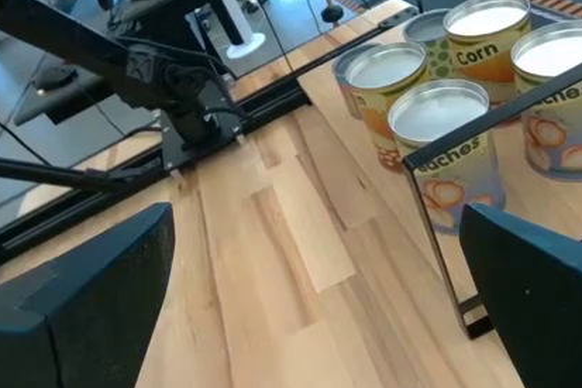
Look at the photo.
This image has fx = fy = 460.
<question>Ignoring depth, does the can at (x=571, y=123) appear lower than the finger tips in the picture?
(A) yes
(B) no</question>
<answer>B</answer>
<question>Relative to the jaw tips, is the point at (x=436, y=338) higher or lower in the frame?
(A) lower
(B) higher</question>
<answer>A</answer>
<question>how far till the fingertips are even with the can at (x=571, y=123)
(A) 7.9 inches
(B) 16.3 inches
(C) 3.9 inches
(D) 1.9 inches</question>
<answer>A</answer>
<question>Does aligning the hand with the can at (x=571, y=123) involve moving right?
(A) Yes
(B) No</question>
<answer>A</answer>
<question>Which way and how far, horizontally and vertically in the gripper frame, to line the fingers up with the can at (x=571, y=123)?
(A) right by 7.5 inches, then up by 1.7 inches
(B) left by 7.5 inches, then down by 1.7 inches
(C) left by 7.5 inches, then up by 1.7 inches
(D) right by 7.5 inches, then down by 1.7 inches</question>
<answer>D</answer>
